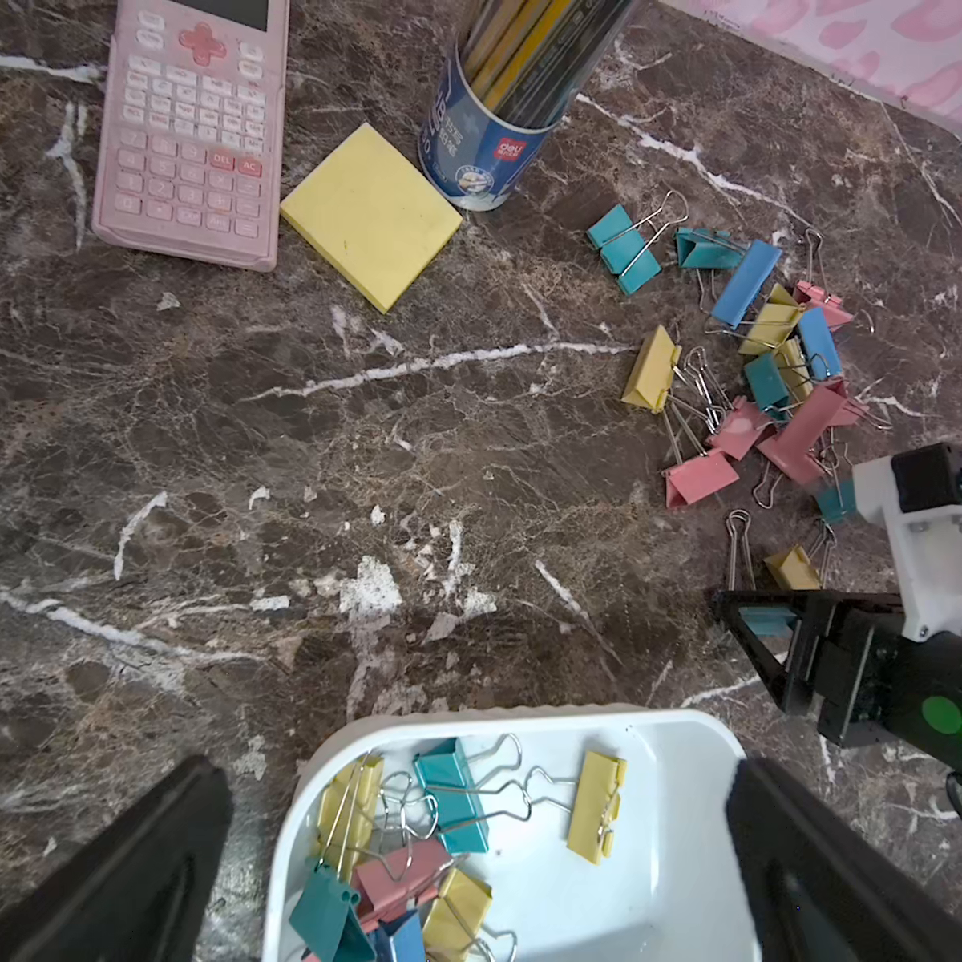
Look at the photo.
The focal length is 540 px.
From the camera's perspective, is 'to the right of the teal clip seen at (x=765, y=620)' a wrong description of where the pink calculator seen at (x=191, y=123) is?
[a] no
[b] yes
b

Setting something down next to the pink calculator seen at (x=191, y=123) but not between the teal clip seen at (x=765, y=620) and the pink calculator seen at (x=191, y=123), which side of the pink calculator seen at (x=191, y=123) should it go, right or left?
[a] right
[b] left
b

